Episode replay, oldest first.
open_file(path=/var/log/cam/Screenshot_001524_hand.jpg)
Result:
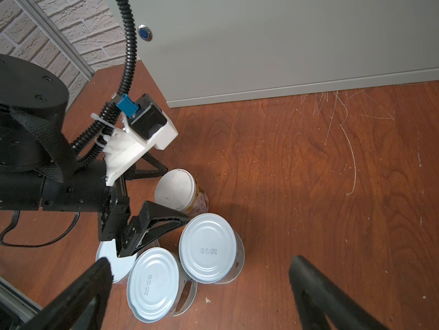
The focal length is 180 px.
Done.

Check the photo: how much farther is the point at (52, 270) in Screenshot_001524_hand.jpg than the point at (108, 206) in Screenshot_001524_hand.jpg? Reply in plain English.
Roughly 15.3 centimetres farther from the camera.
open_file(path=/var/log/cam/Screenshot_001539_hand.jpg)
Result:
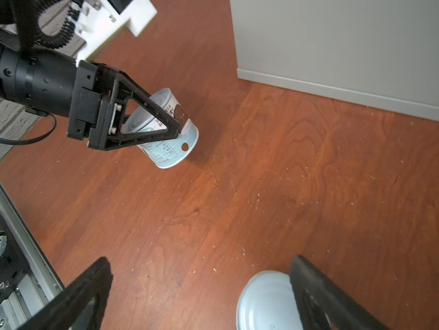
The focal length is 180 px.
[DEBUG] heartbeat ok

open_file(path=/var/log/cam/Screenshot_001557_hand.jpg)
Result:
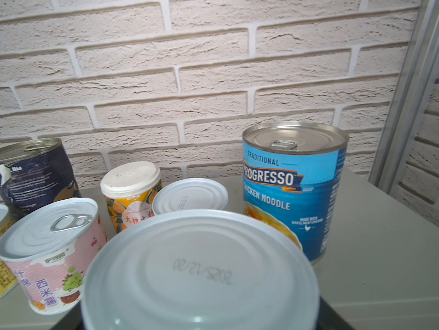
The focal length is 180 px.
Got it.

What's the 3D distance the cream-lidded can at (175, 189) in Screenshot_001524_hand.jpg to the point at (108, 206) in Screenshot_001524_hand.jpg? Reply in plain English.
Around 9.5 centimetres, point to point.
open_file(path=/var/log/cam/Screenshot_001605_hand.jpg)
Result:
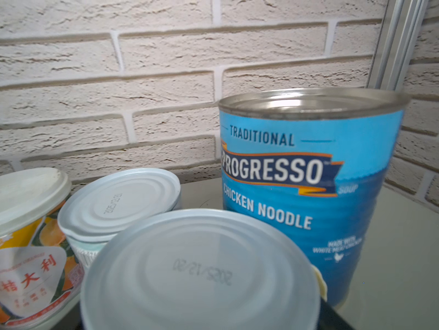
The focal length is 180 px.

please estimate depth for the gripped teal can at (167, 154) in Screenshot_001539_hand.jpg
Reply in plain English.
Roughly 21.8 centimetres.
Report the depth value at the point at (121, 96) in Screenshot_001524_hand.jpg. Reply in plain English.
I'd say 16.0 centimetres.
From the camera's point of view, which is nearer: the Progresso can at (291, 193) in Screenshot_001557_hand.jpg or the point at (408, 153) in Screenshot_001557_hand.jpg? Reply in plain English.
The Progresso can at (291, 193) in Screenshot_001557_hand.jpg.
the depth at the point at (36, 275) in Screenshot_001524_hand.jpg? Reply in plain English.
The camera is 34.6 centimetres from the point at (36, 275) in Screenshot_001524_hand.jpg.
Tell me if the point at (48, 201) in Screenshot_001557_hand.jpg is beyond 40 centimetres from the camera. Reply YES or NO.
NO
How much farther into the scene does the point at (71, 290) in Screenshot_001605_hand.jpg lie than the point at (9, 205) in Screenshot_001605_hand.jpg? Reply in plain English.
That's about 2.8 centimetres.
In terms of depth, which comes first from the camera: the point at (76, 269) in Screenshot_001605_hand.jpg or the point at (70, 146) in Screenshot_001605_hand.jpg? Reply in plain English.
Pretty sure it's the point at (76, 269) in Screenshot_001605_hand.jpg.
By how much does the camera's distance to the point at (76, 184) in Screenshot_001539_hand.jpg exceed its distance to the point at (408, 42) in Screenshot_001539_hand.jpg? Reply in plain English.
Close to 13.0 centimetres.
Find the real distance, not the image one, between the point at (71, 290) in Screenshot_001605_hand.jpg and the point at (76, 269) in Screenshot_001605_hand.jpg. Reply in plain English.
About 1.3 centimetres.
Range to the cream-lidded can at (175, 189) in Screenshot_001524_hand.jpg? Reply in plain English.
The camera is 26.6 centimetres from the cream-lidded can at (175, 189) in Screenshot_001524_hand.jpg.
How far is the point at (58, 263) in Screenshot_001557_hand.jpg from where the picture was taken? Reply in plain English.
Roughly 13.5 centimetres.
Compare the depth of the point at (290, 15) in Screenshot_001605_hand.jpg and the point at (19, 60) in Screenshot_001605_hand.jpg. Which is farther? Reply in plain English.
That's the point at (290, 15) in Screenshot_001605_hand.jpg.
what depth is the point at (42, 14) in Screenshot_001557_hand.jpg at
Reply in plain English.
It's roughly 26.6 centimetres from the lens.
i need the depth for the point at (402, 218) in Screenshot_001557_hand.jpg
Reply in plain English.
It's 24.1 centimetres away.
